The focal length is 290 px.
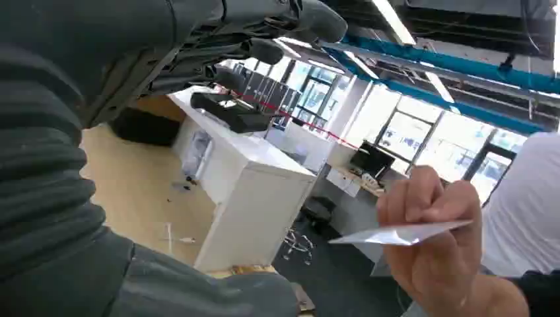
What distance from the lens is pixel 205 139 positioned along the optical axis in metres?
0.867

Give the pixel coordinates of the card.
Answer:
(403, 232)

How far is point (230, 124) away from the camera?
2.219 ft
